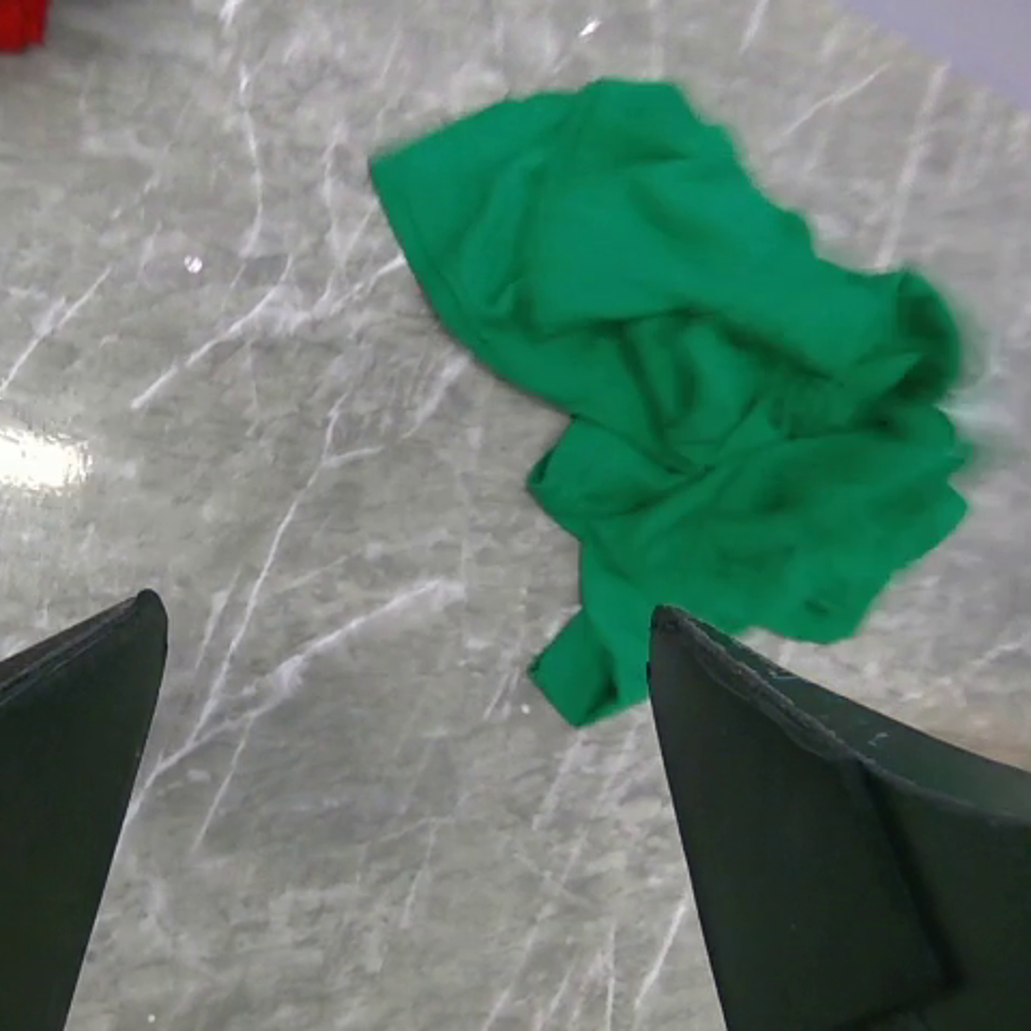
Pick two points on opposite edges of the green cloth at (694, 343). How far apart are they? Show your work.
Physical size ~ 31.5 cm
Edges: (611, 81), (789, 637)
Size in pixels = sqrt((789 - 611)**2 + (637 - 81)**2) = 584 px
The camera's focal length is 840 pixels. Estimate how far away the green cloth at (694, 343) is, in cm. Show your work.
Distance = focal length * physical size / size in pixels = 840 * 31.5 / 584 = 45.3 cm
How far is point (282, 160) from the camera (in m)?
0.373
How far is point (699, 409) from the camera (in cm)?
41.8
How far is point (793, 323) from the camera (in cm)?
41.6
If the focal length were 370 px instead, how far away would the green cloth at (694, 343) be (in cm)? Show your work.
Distance = focal length * physical size / size in pixels = 370 * 31.5 / 584 = 20.0 cm
